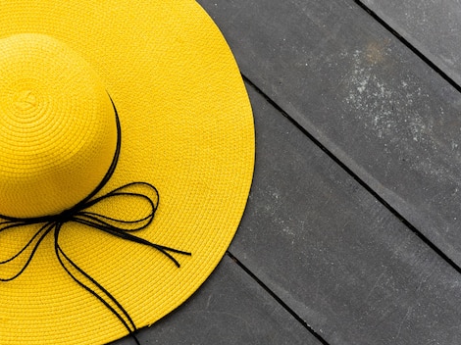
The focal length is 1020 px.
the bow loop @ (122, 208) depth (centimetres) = 113
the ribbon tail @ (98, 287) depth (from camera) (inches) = 44
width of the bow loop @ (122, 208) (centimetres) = 5
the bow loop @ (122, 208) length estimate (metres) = 0.10
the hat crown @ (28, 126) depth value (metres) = 1.02
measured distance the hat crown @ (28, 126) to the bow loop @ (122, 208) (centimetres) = 17
